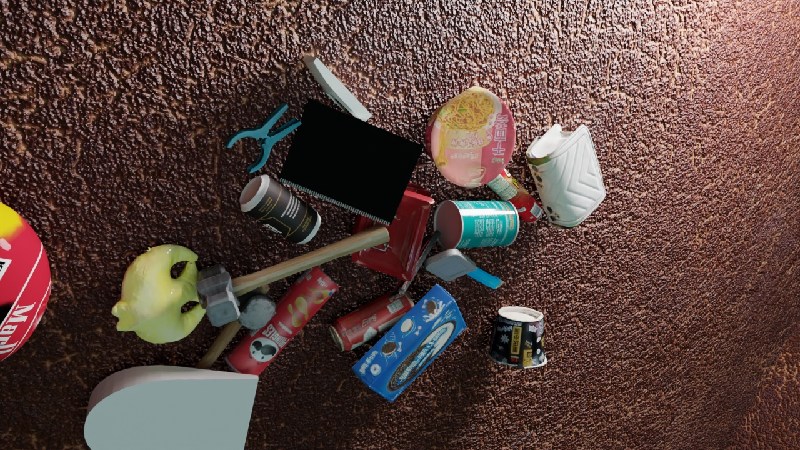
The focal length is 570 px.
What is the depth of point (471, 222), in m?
1.12
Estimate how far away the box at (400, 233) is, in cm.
107.7
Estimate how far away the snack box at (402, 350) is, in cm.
117.8
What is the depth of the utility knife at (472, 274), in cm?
126.7
